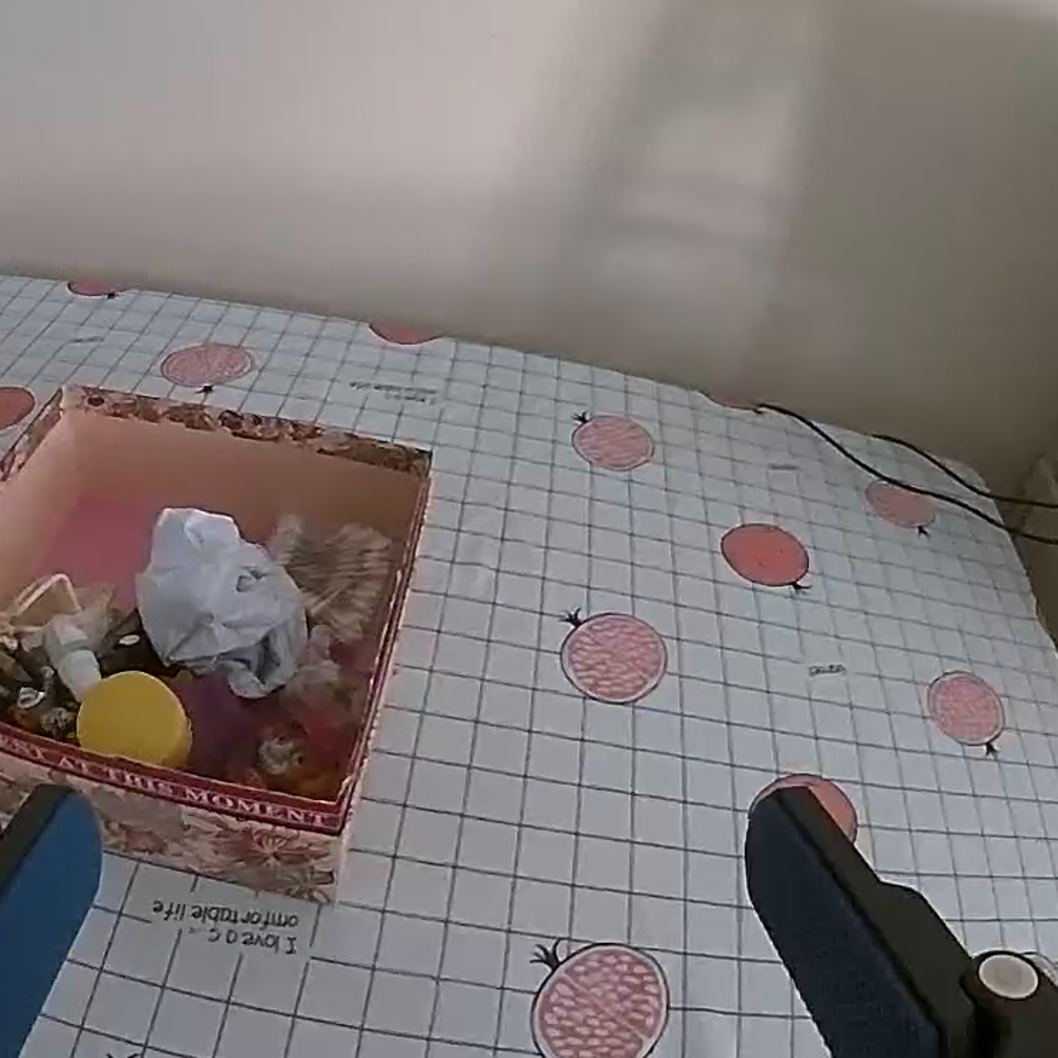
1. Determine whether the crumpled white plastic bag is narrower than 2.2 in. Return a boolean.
False
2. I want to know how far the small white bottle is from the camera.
Approximately 15.6 in
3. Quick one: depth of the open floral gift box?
Approximately 13.8 in
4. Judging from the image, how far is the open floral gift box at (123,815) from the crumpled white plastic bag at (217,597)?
Approximately 4.6 in
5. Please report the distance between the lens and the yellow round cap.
Approximately 13.5 in
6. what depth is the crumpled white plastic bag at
Approximately 16.5 in
